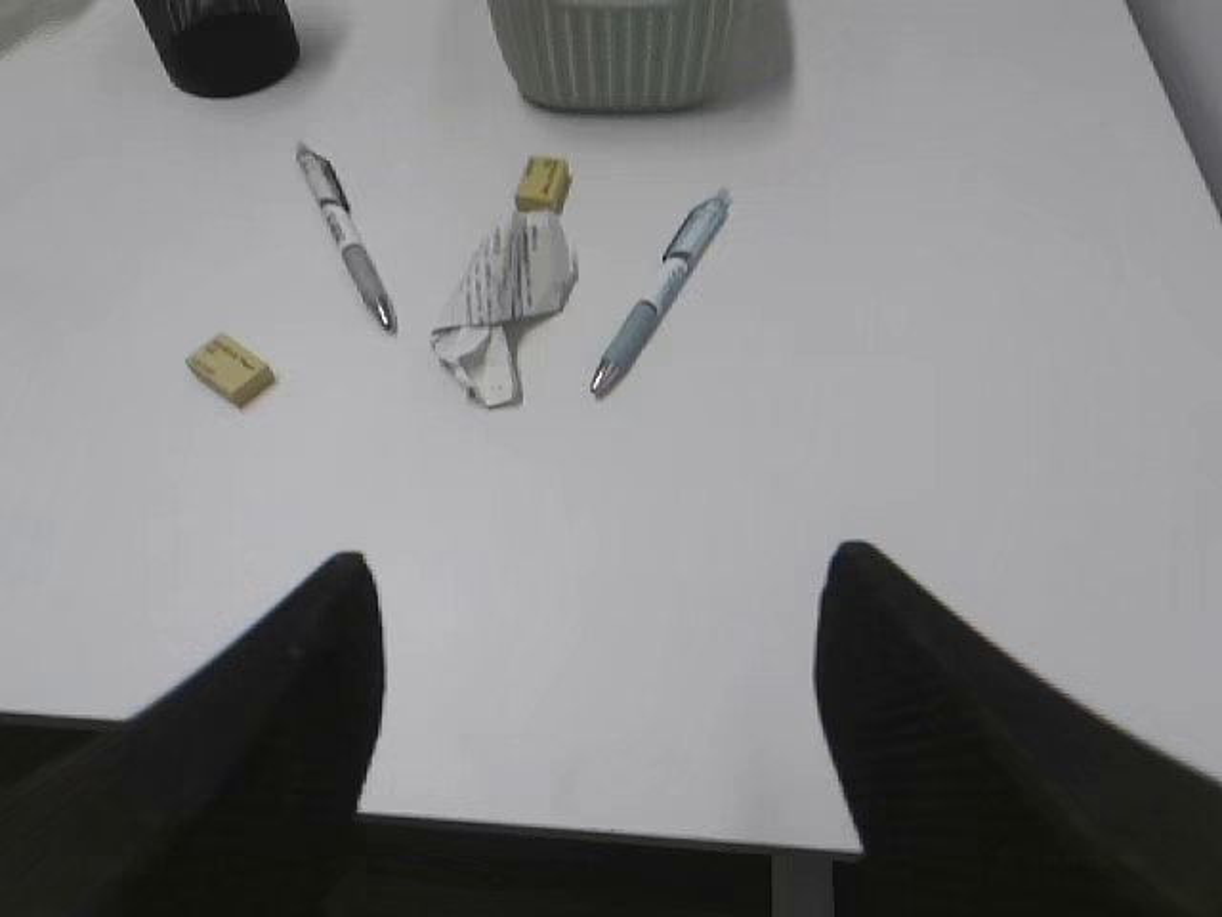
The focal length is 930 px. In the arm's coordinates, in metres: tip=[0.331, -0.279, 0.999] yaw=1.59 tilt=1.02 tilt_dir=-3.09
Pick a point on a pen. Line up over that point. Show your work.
Pen: at (707, 220)
Going straight down, the gripper lands at: (631, 882)
Gap right in the image: about 0.048 m
Gap up in the image: about 0.293 m
Image right, in the arm's axes = (cos(yaw), sin(yaw)) = (cos(1.59), sin(1.59)) = (-0.019, 1.000)
Image up, in the arm's axes = (-sin(yaw), cos(yaw)) = (-1.000, -0.019)
Move = gap right * image right + gap up * image up = 0.048 * (-0.019, 1.000) + 0.293 * (-1.000, -0.019) = (-0.294, 0.042) m
New position = tip + move = (0.331, -0.279) + (-0.294, 0.042) = (0.037, -0.237) m
Distance to move = sqrt((-0.294)^2 + 0.042^2) = 0.297 m
Already lined up (within 0.02 m)? 0.297 >= 0.02, so no
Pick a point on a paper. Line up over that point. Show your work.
Paper: at (520, 277)
Going straight down, the gripper lands at: (631, 882)
Gap right in the image: about -0.041 m
Gap up in the image: about 0.243 m
Image right, in the arm's axes = (cos(yaw), sin(yaw)) = (cos(1.59), sin(1.59)) = (-0.019, 1.000)
Image up, in the arm's axes = (-sin(yaw), cos(yaw)) = (-1.000, -0.019)
Move = gap right * image right + gap up * image up = -0.041 * (-0.019, 1.000) + 0.243 * (-1.000, -0.019) = (-0.242, -0.046) m
New position = tip + move = (0.331, -0.279) + (-0.242, -0.046) = (0.089, -0.325) m
Distance to move = sqrt((-0.242)^2 + (-0.046)^2) = 0.246 m
Already lined up (within 0.02 m)? 0.246 >= 0.02, so no
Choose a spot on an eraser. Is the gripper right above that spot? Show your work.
Eraser: at (226, 367)
Going straight down, the gripper lands at: (631, 882)
Gap right in the image: about -0.169 m
Gap up in the image: about 0.204 m
Image right, in the arm's axes = (cos(yaw), sin(yaw)) = (cos(1.59), sin(1.59)) = (-0.019, 1.000)
Image up, in the arm's axes = (-sin(yaw), cos(yaw)) = (-1.000, -0.019)
Move = gap right * image right + gap up * image up = -0.169 * (-0.019, 1.000) + 0.204 * (-1.000, -0.019) = (-0.201, -0.173) m
New position = tip + move = (0.331, -0.279) + (-0.201, -0.173) = (0.130, -0.452) m
Distance to move = sqrt((-0.201)^2 + (-0.173)^2) = 0.265 m
Lined up (within 0.02 m)? 0.265 >= 0.02, so no
